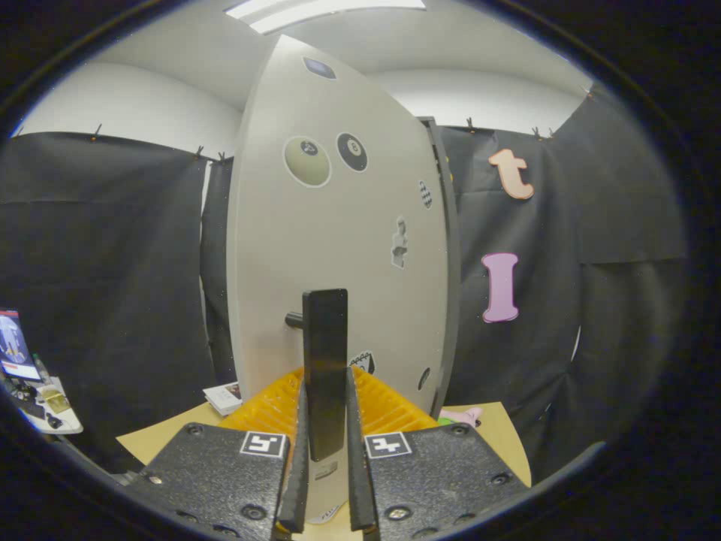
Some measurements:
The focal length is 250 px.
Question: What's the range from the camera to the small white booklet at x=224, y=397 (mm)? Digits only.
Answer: 622

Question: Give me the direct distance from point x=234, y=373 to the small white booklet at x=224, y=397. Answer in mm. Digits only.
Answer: 436

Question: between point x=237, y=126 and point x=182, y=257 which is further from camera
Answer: point x=237, y=126

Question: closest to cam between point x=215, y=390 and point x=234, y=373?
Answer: point x=215, y=390

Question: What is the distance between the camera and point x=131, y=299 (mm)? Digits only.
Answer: 700

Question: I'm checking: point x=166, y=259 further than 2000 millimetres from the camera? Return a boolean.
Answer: false

